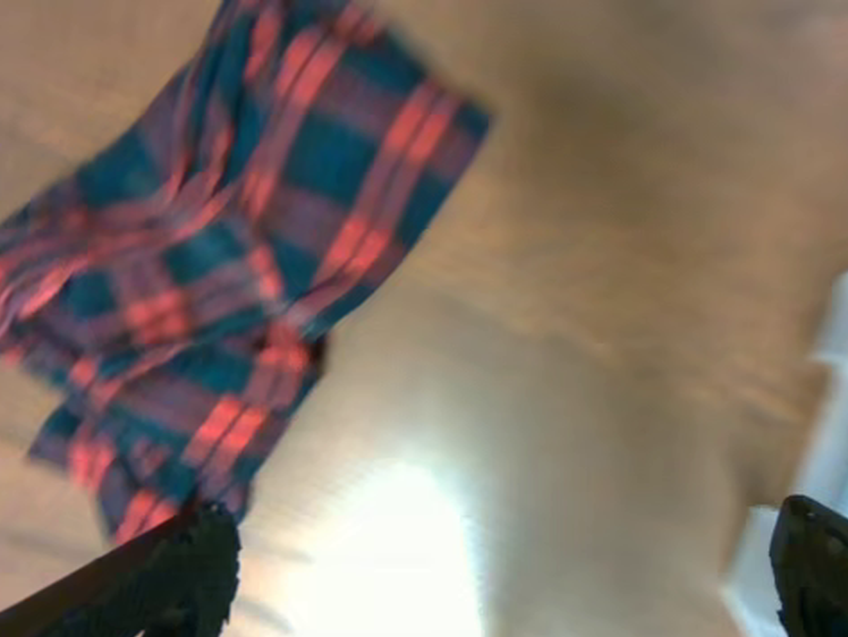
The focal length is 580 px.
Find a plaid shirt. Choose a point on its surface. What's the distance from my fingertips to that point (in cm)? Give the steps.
Where the fingertips would meet: pixel (485, 529), depth ≈ 9.5 cm
Plaid shirt: pixel (163, 283), depth ≈ 35.5 cm
Ahead = object depth - fingertip depth = 35.5 - 9.5 = 26.0 cm
Right of the fingertips ≈ -20.1 cm
Down from the fingertips ≈ -5.8 cm
Total distance = √(ahead² + right² + down²) = √(26.0² + (-20.1)² + (-5.8)²) = 33.4 cm
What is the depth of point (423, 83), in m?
0.38
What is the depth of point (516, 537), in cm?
37.6
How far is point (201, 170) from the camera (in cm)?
35.8
